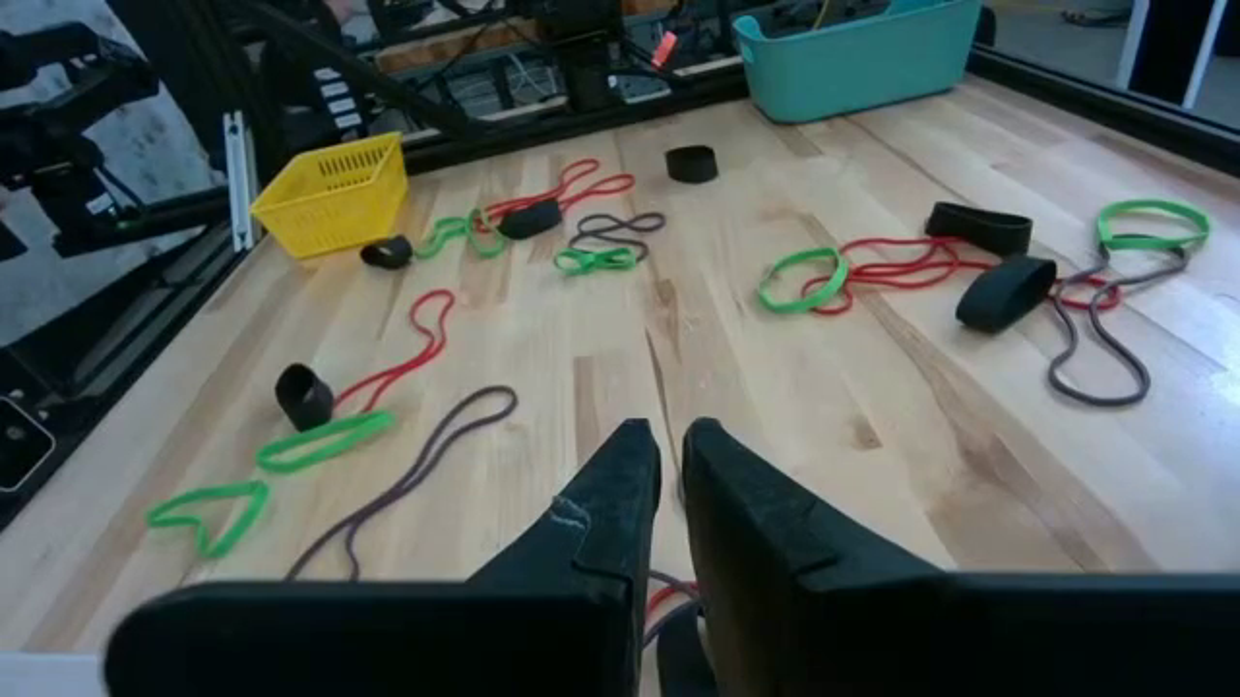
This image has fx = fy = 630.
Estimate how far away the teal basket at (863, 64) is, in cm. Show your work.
Actual span: about 19.1 cm
Edge pixels: (747, 72), (968, 48)
Span in the image = sqrt((968 - 747)^2 + (72 - 48)^2) = 222 px
Depth = focal length * actual span / span in the image = 630 * 19.1 / 222 = 54.2 cm
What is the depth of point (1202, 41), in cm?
145.2
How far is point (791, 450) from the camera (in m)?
0.27
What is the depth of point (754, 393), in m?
0.31
